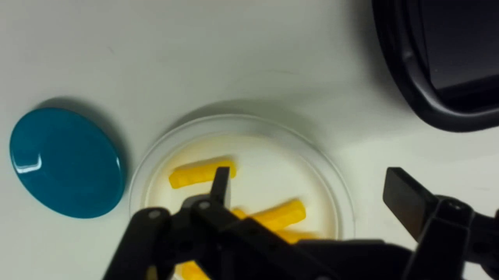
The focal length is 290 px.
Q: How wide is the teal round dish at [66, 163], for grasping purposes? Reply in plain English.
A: Close to 9.8 centimeters.
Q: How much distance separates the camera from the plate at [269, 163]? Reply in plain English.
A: Around 21.8 centimeters.
